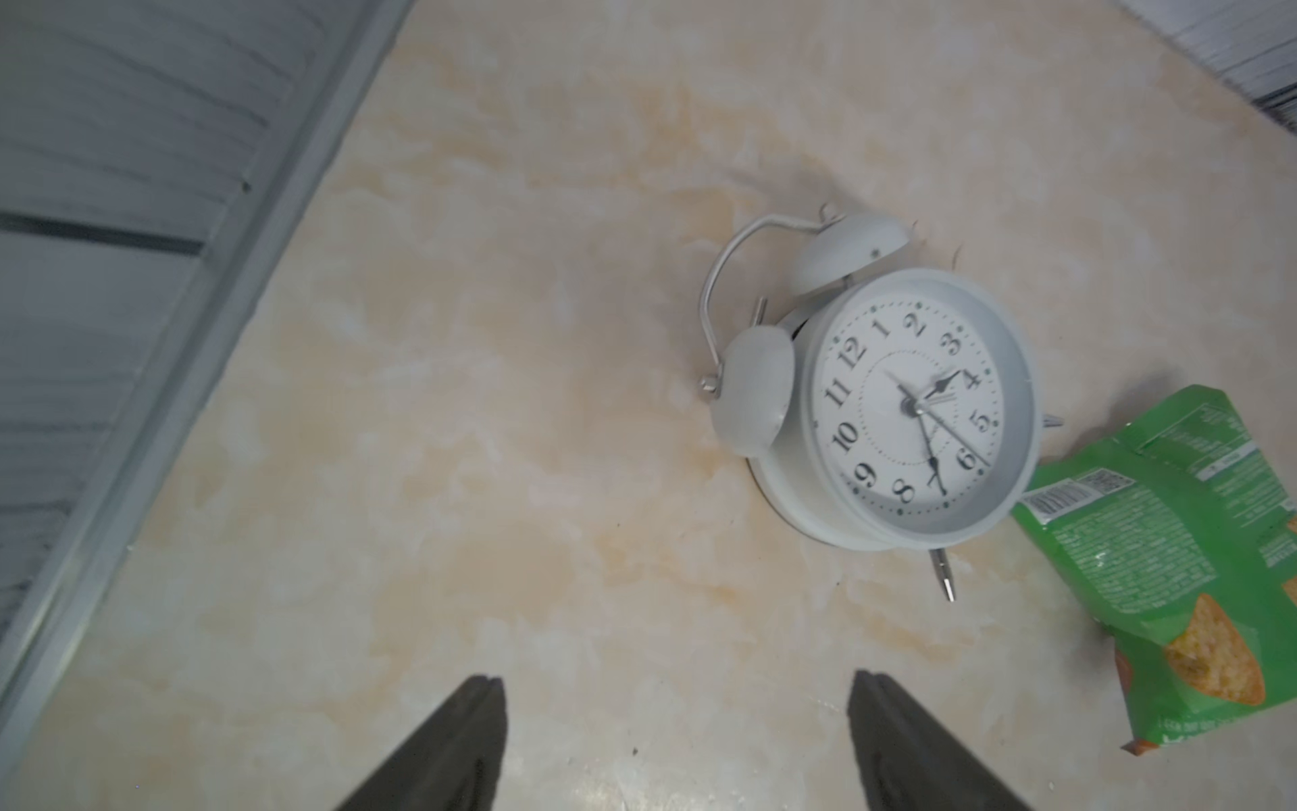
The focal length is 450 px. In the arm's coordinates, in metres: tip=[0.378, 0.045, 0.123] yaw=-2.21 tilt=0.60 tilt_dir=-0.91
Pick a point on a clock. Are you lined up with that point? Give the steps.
Clock: pixel (912, 415)
Where the gripper would land if it went straight down: (619, 577)
Offset right in the picture ≈ 0.111 m
Offset up in the picture ≈ 0.064 m
Picture right, in the arm's axes = (cos(yaw), sin(yaw)) = (cos(-2.21), sin(-2.21)) = (-0.597, -0.803)
Picture up, in the arm's axes = (-sin(yaw), cos(yaw)) = (0.803, -0.597)
Move = offset right × picture right + offset up × picture up = 0.111 × (-0.597, -0.803) + 0.064 × (0.803, -0.597) = (-0.015, -0.127) m
New position = tip + move = (0.378, 0.045) + (-0.015, -0.127) = (0.363, -0.082) m
Distance to move = √((-0.015)² + (-0.127)²) = 0.128 m
Lined up (within 0.02 m)? 0.128 ≥ 0.02, so no
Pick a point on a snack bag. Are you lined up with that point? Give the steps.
Snack bag: pixel (1150, 562)
Where the gripper would land if it went straight down: (619, 577)
Offset right in the picture ≈ 0.223 m
Offset up in the picture ≈ 0.006 m
Picture right, in the arm's axes = (cos(yaw), sin(yaw)) = (cos(-2.21), sin(-2.21)) = (-0.597, -0.803)
Picture up, in the arm's axes = (-sin(yaw), cos(yaw)) = (0.803, -0.597)
Move = offset right × picture right + offset up × picture up = 0.223 × (-0.597, -0.803) + 0.006 × (0.803, -0.597) = (-0.128, -0.183) m
New position = tip + move = (0.378, 0.045) + (-0.128, -0.183) = (0.250, -0.138) m
Distance to move = √((-0.128)² + (-0.183)²) = 0.223 m
Lined up (within 0.02 m)? 0.223 ≥ 0.02, so no
